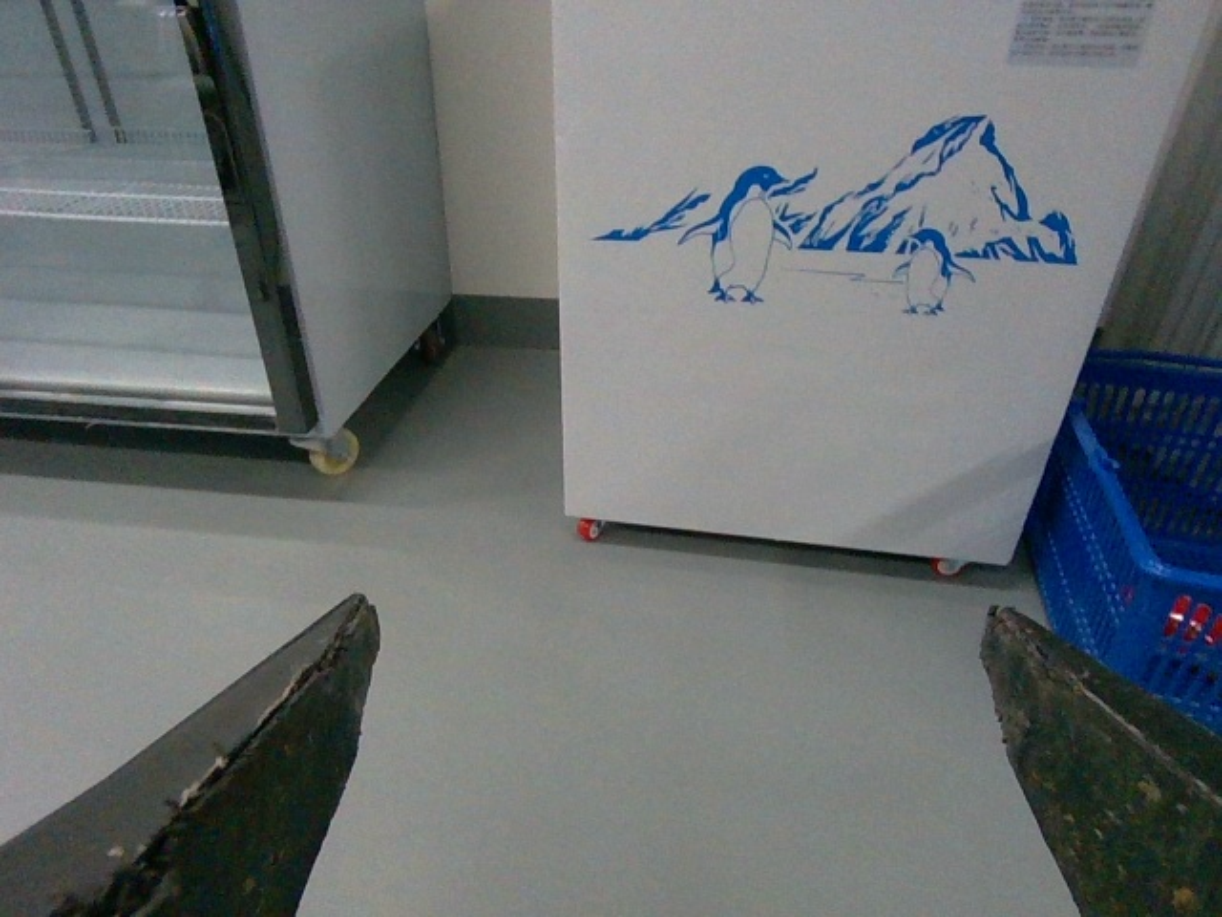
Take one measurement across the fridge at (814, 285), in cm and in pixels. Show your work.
Real size ≈ 48.7 cm
Edge pixels: (560, 285), (1110, 285)
Size in the image = 1110 - 560 = 550 px
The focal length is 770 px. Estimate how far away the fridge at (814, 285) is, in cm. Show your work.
Distance from the camera = focal length × real size / size in the image = 770 × 48.7 / 550 = 68.2 cm
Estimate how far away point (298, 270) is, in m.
0.825
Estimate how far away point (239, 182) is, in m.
0.767
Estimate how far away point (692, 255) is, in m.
0.703
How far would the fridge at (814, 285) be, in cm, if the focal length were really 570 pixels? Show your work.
Distance from the camera = focal length × real size / size in the image = 570 × 48.7 / 550 = 50.5 cm
